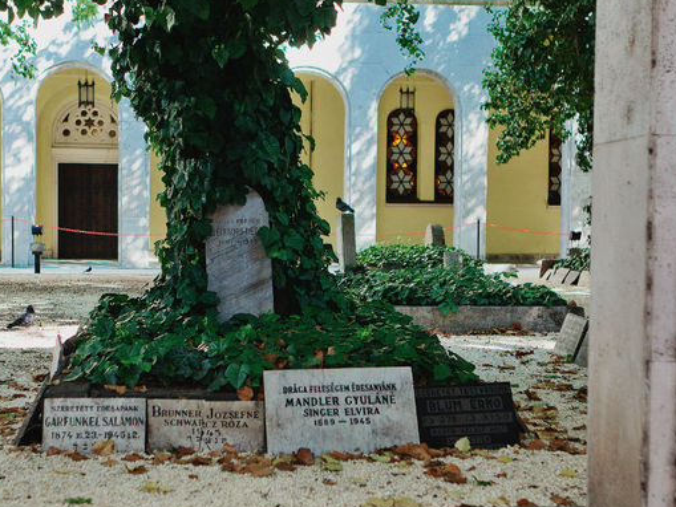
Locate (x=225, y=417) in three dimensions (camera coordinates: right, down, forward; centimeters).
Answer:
(-62, 90, 493)

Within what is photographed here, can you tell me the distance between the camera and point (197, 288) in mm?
6428

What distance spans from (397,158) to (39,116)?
936 centimetres

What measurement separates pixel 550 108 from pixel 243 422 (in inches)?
405

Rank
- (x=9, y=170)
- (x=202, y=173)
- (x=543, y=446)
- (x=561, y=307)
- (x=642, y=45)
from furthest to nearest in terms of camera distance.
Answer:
(x=9, y=170) → (x=561, y=307) → (x=202, y=173) → (x=543, y=446) → (x=642, y=45)

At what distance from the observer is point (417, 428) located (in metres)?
5.05

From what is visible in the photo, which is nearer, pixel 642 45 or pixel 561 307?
pixel 642 45

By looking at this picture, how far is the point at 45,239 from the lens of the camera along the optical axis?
22.6 m

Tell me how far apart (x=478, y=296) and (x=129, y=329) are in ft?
19.0

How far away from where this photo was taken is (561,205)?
77.9 ft

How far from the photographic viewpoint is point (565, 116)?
13.6 meters

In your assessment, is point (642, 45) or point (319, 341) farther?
point (319, 341)

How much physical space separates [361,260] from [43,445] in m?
12.1

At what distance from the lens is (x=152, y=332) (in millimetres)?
5940

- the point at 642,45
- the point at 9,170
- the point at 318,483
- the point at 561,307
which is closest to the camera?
the point at 642,45

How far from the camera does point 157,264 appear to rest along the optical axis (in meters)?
21.0

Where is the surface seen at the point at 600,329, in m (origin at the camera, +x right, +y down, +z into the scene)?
(0.98, 0.28, 3.42)

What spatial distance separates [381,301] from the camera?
853 centimetres

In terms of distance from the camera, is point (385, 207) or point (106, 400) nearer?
point (106, 400)

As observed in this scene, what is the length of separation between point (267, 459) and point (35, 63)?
1818 cm

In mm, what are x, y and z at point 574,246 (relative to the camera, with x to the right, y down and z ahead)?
(5461, -172, 21235)

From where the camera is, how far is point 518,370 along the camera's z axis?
7798 mm

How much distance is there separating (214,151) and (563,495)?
3.42 m
